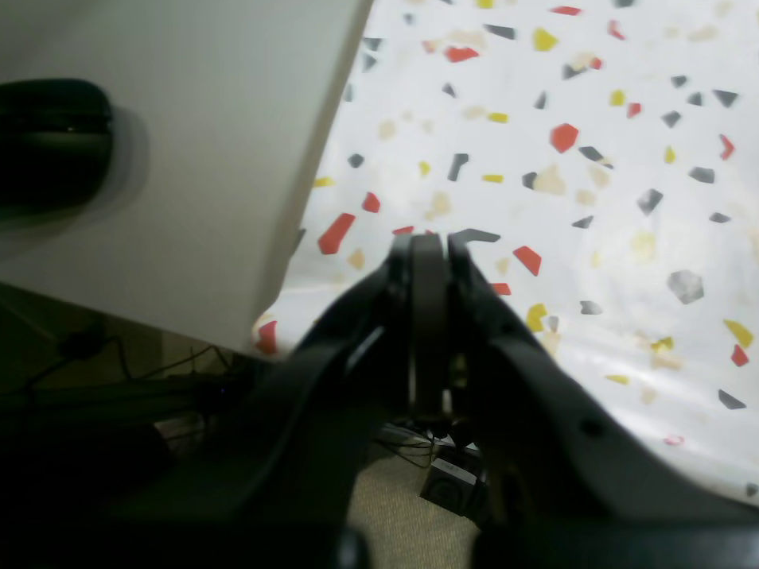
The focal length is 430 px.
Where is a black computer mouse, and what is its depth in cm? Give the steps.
Pixel: (17, 145)
Endpoints: (14, 82), (23, 219)
Span in pixels = √((23 - 14)² + (219 - 82)²) = 137 px
Actual span ≈ 6.9 cm
Distance = focal length · actual span / span in pixels = 430 · 6.9 / 137 = 21.7 cm
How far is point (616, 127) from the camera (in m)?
0.197
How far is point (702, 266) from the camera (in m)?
0.183
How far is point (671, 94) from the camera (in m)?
0.196
